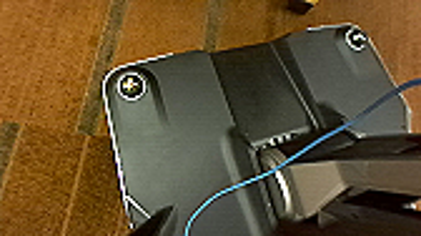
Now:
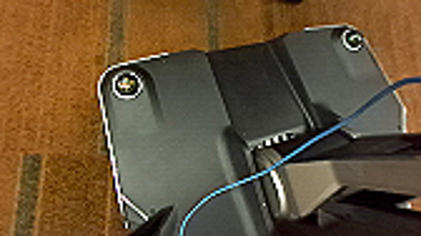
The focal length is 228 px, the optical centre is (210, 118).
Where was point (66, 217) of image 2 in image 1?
[32, 189]
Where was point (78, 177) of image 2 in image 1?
[51, 151]
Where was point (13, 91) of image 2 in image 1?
[4, 59]
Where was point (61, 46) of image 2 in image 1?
[58, 22]
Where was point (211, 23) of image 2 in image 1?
[211, 22]
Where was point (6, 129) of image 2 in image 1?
out of view
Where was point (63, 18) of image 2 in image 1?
out of view
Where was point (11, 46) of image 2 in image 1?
[10, 15]
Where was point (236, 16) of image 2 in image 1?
[238, 18]
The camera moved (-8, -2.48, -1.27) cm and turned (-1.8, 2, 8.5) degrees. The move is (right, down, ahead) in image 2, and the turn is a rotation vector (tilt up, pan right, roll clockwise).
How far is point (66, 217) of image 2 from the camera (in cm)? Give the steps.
Match in image 1: (32, 189)
Lens distortion: small
Corrected for the turn = (32, 189) rotated by (1.8, -2, -8.5) degrees = (33, 209)
Shift in x = 33 - 66 = -33 px
Pixels from centre = 33 - 210 = -177 px
Depth = (focal length * move right - pixels from centre * move ahead) / shift = (228 * (-8) - (-177) * (-1.27)) / (-33) = (-1824 - 224.79) / (-33) = -2048.79 / (-33) = 62.1 cm
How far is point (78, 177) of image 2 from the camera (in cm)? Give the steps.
Match in image 1: (51, 151)
Lens distortion: small
Corrected for the turn = (51, 151) rotated by (1.8, -2, -8.5) degrees = (46, 169)
Shift in x = 46 - 78 = -32 px
Pixels from centre = 46 - 210 = -164 px
Depth = (focal length * move right - pixels from centre * move ahead) / shift = (228 * (-8) - (-164) * (-1.27)) / (-32) = (-1824 - 208.28) / (-32) = -2032.28 / (-32) = 63.5 cm
